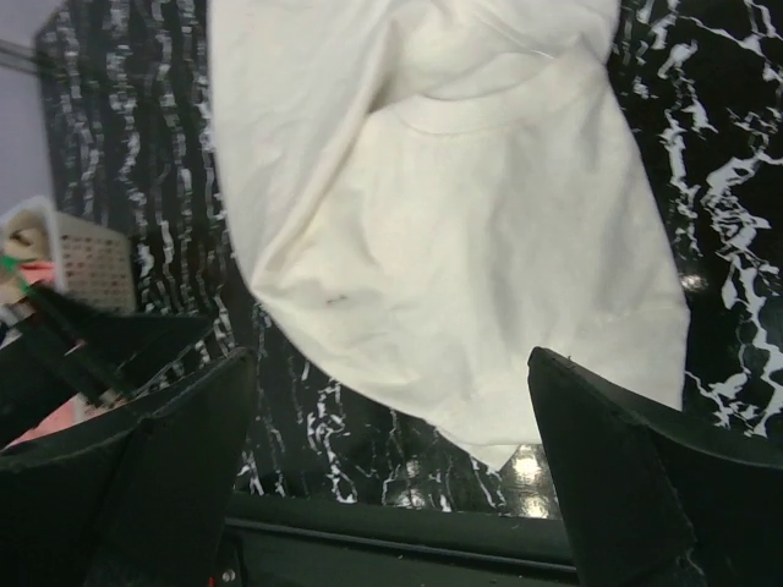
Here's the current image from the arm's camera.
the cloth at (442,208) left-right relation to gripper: right
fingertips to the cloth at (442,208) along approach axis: 7.1 inches
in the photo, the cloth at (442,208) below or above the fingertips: above
